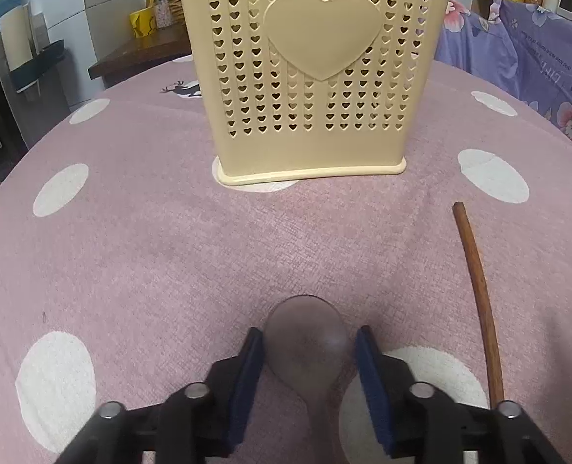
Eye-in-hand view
| the spot at pixel (500,430)-the spot at pixel (357,366) closer to camera | The spot at pixel (500,430). |
| pink polka-dot tablecloth (x, y) | (139,248) |
| the cream utensil basket located at (315,68) z distance from camera | 14 centimeters. |
| distance the spot at pixel (304,185) to the single brown chopstick located at (481,292) | 12 centimeters. |
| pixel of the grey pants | Not in frame. |
| the spot at pixel (120,261) depth value | 16 centimeters. |
| pixel of the translucent plastic spoon | (307,346) |
